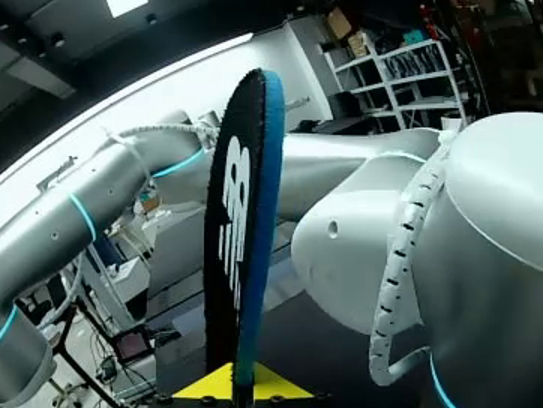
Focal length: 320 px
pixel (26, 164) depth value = 380.6 centimeters
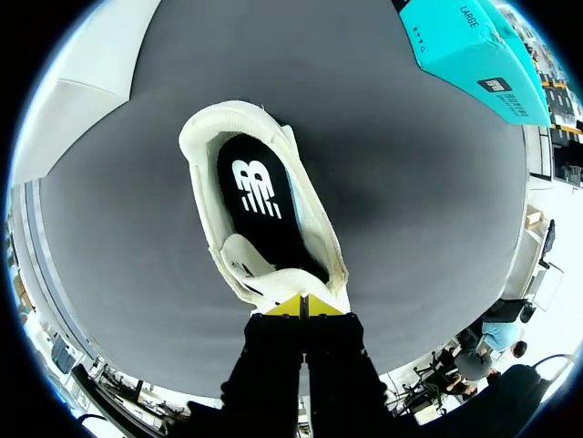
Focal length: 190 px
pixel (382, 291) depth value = 26.4 centimeters
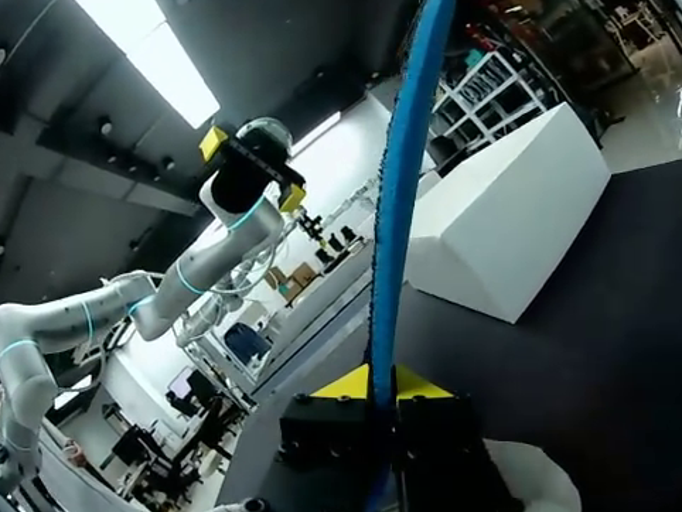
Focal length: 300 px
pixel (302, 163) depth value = 472.7 centimeters
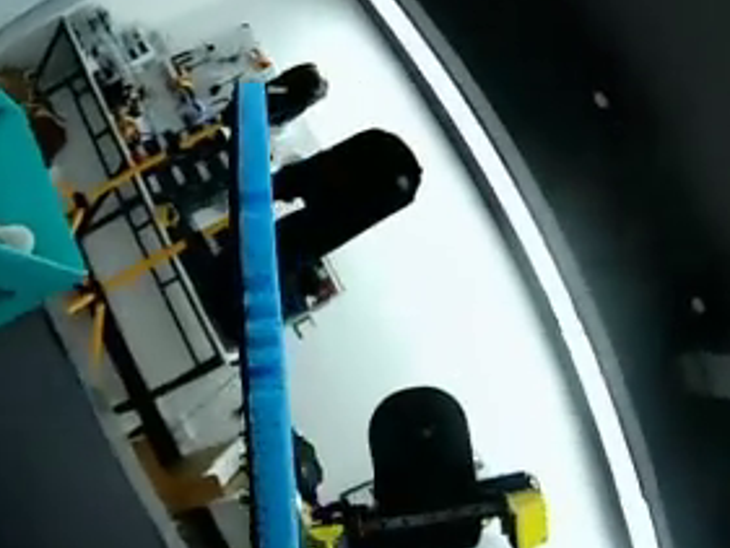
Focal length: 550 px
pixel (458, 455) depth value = 33.4 centimeters
